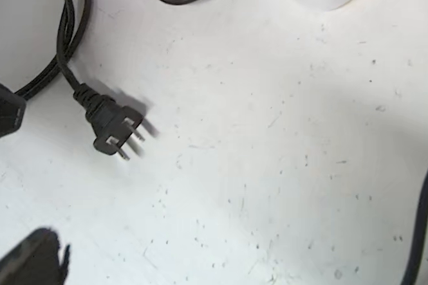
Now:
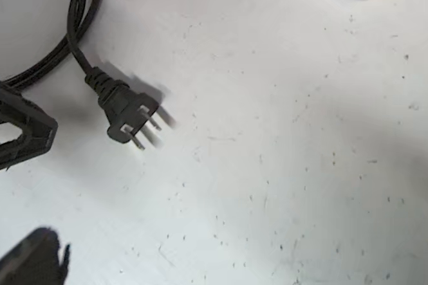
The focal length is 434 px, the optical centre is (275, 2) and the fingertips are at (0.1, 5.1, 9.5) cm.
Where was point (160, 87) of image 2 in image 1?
[145, 100]
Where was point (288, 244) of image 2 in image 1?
[264, 244]
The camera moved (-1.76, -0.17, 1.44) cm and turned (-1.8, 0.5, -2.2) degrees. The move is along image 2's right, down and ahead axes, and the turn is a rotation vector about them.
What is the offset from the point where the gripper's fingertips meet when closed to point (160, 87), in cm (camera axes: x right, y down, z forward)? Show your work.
Same point in image 1: (145, 100)
Lens distortion: small
Without the rotation = (145, 100) rotated by (1.8, -0.5, 2.2) degrees = (138, 81)
Disparity in x = 138 - 160 = -22 px
Pixels from centre = 138 - 275 = -137 px
Depth = (focal length * move right - pixels from centre * move ahead) / disparity = (434 * (-1.76) - (-137) * 1.44) / (-22) = (-763.84 - (-197.28)) / (-22) = -566.56 / (-22) = 25.8 cm
Right of the camera ~ -6.8 cm
Down from the camera ~ 4.7 cm
Offset = (right, down, depth) - fingertips = (-6.8, 4.7, 25.8) - (0.1, 5.1, 9.5) = (-6.9, -0.4, 16.3) cm
Between the fingers? no
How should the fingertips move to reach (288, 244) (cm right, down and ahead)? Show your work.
Same point in image 1: (264, 244)
Lens distortion: small
Without the rotation = (264, 244) rotated by (1.8, -0.5, 2.2) degrees = (252, 226)
Disparity in x = 252 - 288 = -36 px
Pixels from centre = 252 - 275 = -23 px
Depth = (focal length * move right - pixels from centre * move ahead) / disparity = (434 * (-1.76) - (-23) * 1.44) / (-36) = (-763.84 - (-33.12)) / (-36) = -730.72 / (-36) = 20.3 cm
Right of the camera ~ 0.6 cm
Down from the camera ~ 10.6 cm
Offset = (right, down, depth) - fingertips = (0.6, 10.6, 20.3) - (0.1, 5.1, 9.5) = (0.5, 5.5, 10.8) cm
Between the fingers? no
